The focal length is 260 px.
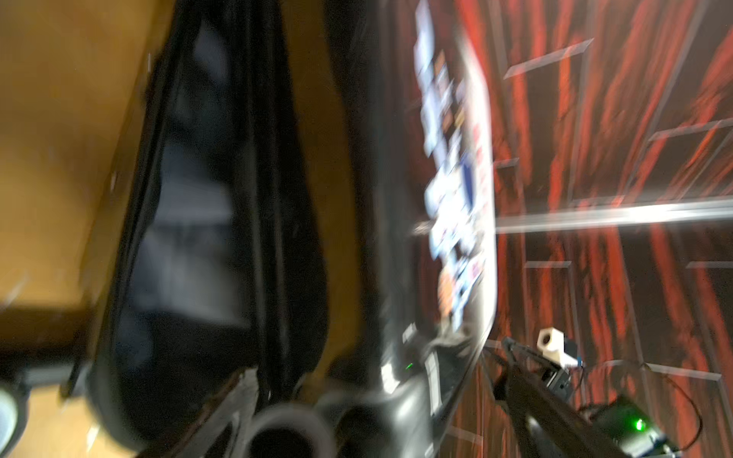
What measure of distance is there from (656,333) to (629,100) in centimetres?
50.1

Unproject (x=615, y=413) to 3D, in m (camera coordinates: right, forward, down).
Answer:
(0.318, 0.328, 0.224)

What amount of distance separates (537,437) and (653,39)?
0.539 metres

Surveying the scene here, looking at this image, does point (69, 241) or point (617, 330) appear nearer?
point (69, 241)

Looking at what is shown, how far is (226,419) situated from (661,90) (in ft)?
2.179

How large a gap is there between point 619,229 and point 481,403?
0.573 metres

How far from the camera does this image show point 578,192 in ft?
2.209

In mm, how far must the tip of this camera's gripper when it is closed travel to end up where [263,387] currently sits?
153

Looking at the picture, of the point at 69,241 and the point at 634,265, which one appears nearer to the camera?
the point at 69,241

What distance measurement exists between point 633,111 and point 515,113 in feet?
0.611

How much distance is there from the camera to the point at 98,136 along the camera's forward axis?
0.205 metres

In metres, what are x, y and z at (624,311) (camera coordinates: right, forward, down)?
(0.626, 0.625, 0.190)

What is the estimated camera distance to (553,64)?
1.348 ft

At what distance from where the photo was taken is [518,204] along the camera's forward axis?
0.774m

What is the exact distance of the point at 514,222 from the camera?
2.711 feet

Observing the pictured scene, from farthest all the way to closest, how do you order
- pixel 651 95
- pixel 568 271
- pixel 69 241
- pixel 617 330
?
pixel 568 271 > pixel 617 330 > pixel 651 95 > pixel 69 241

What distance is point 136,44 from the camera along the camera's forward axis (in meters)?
0.228

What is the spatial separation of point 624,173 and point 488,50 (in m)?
0.454

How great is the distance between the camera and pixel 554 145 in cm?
55.1

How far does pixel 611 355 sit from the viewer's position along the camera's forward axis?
60.8 centimetres

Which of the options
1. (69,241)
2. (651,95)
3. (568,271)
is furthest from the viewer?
(568,271)

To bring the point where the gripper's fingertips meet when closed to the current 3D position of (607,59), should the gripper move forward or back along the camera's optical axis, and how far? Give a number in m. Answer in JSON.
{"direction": "forward", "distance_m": 0.292}

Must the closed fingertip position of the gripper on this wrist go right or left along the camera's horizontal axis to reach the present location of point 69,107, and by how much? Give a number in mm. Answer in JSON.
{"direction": "left", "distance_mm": 227}

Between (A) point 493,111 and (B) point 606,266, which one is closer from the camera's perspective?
(A) point 493,111

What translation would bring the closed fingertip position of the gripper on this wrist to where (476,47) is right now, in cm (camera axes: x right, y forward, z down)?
(17.3, 31.7, -32.4)

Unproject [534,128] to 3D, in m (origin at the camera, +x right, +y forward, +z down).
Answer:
(0.340, 0.525, -0.191)

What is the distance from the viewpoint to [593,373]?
0.611 m
